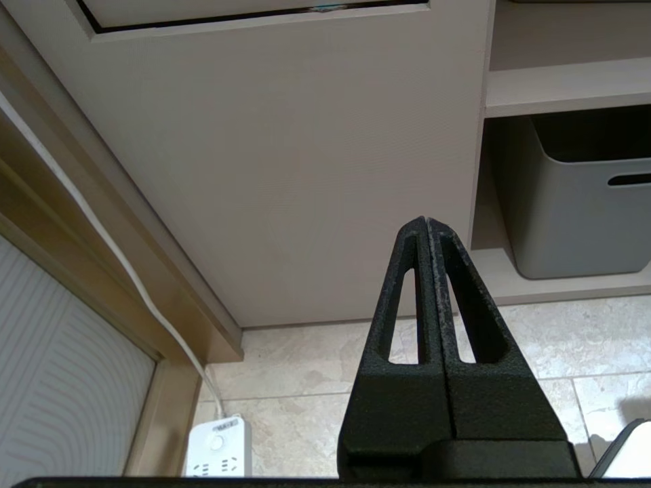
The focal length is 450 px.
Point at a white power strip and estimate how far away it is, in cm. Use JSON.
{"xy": [220, 438], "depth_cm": 69.5}
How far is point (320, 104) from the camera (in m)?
0.45
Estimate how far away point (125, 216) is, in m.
0.51
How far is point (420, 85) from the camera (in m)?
0.44
